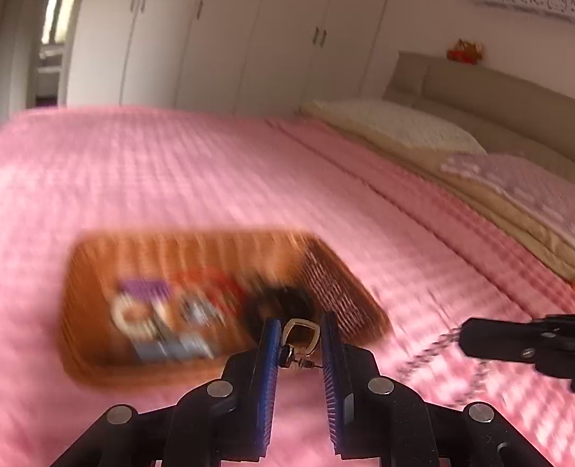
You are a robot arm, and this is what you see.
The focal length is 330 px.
How far is the shallow rectangular brown wicker basket @ x=118, y=374 from me, looking through this camera (centimeters)? Roughly is fine. -> 18 centimetres.
How far is the surface at x=142, y=284 from me, looking through this camera (centimeters)? Roughly is fine. -> 31 centimetres.
How far is the surface at x=514, y=332 from me, looking through this camera (centimeters)? Roughly is fine. -> 13 centimetres.
How far is the small gold-coloured metal earring @ x=300, y=345 from me, looking through this camera (centimeters)? Roughly is fine. -> 12 centimetres.
How far is the surface at x=137, y=241 from me, looking through this camera (centimeters)? Roughly is fine. -> 32 centimetres.
How far is the surface at x=176, y=181 from me, looking through this camera (centimeters)? Roughly is fine. -> 61 centimetres.
I wonder if the surface at x=566, y=281 is further away from the camera than the surface at x=165, y=236. -> Yes.
How far away does the surface at x=78, y=337 sit from the point where this was shot (centimeters)? Roughly is fine. -> 20 centimetres.
